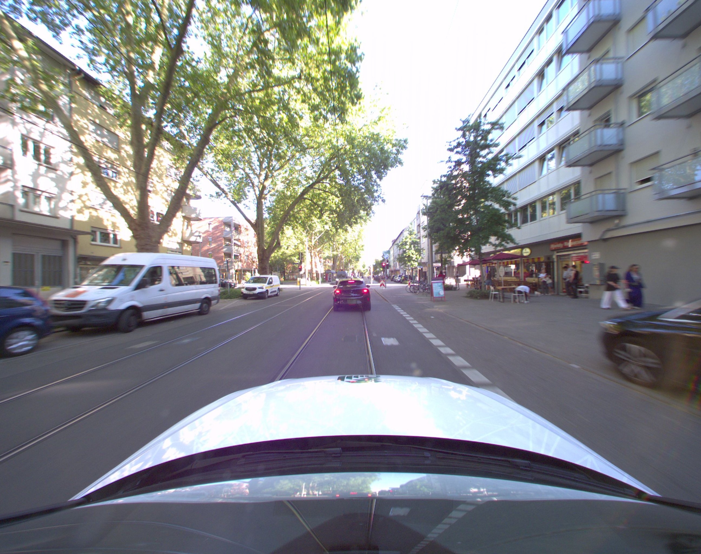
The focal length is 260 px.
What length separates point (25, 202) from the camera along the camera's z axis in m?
16.4

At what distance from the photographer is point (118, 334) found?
25.6 feet

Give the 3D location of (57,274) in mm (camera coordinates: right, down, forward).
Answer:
(-20109, -39, 17690)

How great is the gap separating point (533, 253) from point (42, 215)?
33.4 meters

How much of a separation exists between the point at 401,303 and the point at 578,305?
25.1ft

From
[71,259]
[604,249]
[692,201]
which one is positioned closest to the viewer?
[692,201]

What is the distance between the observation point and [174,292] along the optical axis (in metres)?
9.99

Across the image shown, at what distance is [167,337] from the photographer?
7.04 metres

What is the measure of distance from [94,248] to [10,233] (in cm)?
486

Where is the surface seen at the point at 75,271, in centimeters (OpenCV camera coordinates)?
(-1969, -28, 1848)

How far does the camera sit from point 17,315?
5.68 m

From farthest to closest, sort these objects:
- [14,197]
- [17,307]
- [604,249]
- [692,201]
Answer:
[14,197], [604,249], [692,201], [17,307]

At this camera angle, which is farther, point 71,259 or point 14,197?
point 71,259

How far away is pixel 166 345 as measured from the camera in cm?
618

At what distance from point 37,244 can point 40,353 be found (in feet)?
56.2

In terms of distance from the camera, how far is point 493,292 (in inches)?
549

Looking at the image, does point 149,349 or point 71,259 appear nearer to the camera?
point 149,349

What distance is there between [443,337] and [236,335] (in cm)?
541

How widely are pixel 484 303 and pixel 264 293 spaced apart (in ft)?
47.8

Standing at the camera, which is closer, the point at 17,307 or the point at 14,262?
the point at 17,307

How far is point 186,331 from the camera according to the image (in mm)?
7820

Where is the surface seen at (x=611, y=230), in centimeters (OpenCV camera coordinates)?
(1162, -199, 1190)

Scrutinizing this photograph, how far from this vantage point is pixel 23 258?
1600cm
